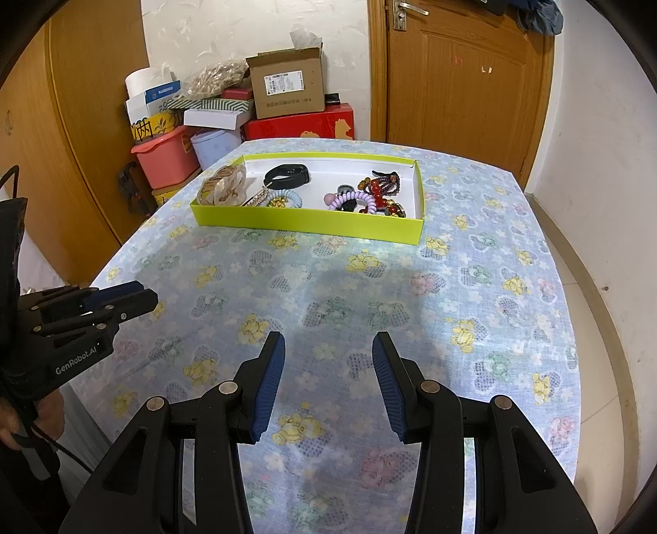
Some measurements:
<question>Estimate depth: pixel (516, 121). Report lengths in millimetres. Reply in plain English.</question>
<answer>Its depth is about 771 millimeters.</answer>
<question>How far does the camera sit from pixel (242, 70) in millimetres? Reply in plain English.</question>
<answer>About 587 millimeters from the camera.</answer>
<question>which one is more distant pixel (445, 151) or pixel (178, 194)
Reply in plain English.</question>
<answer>Pixel (445, 151) is further.</answer>
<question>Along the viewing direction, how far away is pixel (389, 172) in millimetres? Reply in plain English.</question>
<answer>Maybe 339 millimeters.</answer>
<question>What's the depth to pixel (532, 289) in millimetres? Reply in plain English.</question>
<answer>Estimated at 199 millimeters.</answer>
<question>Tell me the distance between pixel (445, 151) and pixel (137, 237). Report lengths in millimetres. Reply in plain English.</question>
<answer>Straight line: 1165 millimeters.</answer>
